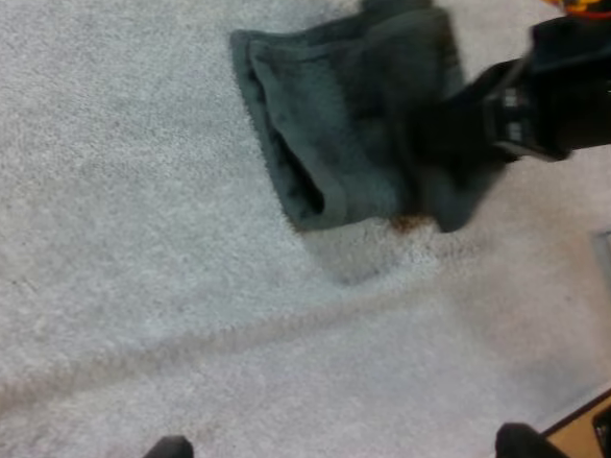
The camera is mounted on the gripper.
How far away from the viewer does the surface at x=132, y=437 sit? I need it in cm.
Around 34.9 centimetres.
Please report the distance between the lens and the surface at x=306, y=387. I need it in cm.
Around 40.6 centimetres.
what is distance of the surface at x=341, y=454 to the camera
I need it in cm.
Around 41.1 centimetres.
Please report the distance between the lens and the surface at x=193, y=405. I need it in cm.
Around 36.9 centimetres.
